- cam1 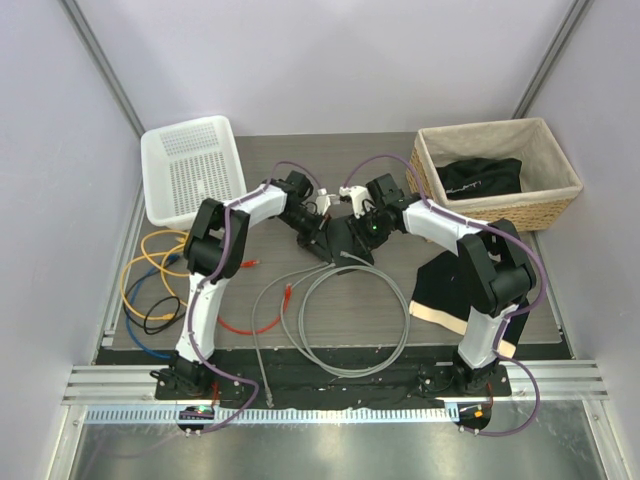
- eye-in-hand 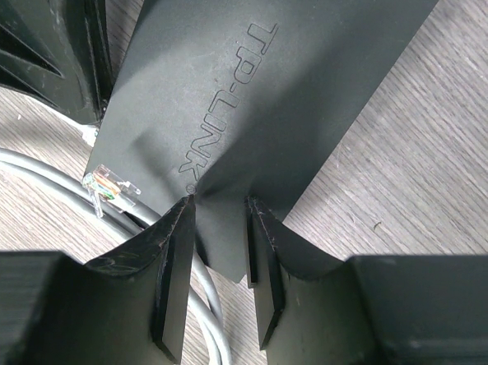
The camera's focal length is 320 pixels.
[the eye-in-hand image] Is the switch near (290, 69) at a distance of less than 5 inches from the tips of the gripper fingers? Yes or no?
Yes

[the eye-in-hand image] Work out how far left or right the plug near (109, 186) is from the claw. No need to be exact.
Left: 2 inches

